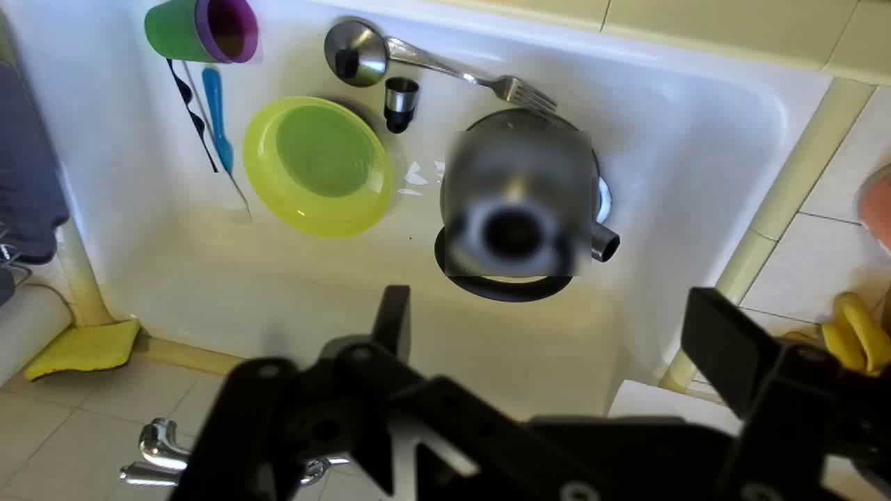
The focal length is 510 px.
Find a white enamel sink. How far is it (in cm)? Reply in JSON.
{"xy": [697, 161], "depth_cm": 51.8}
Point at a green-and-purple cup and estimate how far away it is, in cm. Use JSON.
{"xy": [201, 31], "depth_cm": 53.5}
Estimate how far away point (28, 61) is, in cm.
51.0
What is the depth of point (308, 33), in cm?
56.5
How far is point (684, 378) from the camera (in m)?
0.558
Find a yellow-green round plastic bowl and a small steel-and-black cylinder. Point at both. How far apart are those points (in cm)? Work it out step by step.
Yellow-green round plastic bowl: pixel (269, 174), depth ≈ 63.7 cm
Small steel-and-black cylinder: pixel (401, 101), depth ≈ 56.6 cm
Offset in the image plane ≈ 18.6 cm
Depth offset = 63.7 − 56.6 = 7.1 cm
Straight-line distance = √(offset in the image plane² + depth offset²) = √(18.6² + 7.1²) = 19.9 cm
